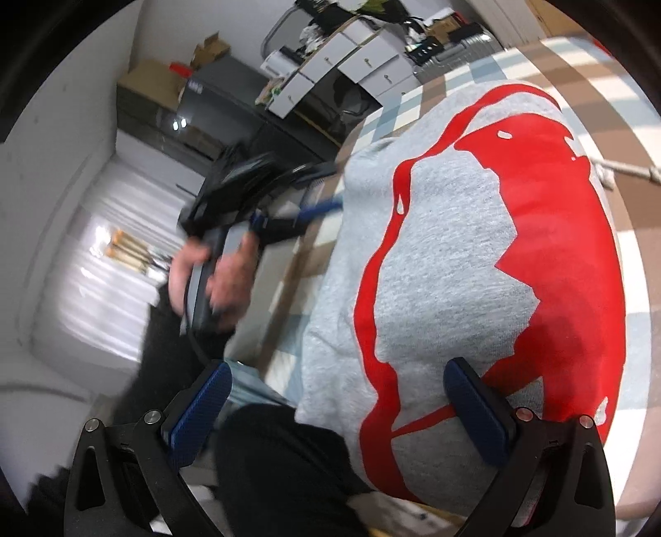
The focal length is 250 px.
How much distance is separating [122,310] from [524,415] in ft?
10.692

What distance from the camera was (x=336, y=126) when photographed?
1.604 metres

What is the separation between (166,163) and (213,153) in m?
0.648

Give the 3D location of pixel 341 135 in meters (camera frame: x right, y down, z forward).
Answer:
(0.021, -1.081, 1.627)

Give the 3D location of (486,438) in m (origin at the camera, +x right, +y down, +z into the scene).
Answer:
(0.051, 0.054, 0.065)

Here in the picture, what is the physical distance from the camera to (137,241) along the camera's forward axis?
87.19 inches

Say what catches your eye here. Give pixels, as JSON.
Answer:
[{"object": "cord", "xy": [628, 167]}, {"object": "sweatshirt", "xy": [455, 264]}]

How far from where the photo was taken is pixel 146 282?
232.5 centimetres

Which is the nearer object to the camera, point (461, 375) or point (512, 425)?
point (512, 425)

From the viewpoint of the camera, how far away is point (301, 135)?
1591mm

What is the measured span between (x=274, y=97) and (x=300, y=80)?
8.94 inches

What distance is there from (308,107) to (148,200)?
210.2 centimetres

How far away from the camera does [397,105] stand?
43.4 centimetres

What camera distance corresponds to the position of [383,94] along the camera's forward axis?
1120mm

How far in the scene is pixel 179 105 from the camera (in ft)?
4.192

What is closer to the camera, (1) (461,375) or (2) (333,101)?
(1) (461,375)

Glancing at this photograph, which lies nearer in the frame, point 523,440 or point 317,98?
point 523,440

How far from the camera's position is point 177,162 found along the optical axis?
2.006 metres
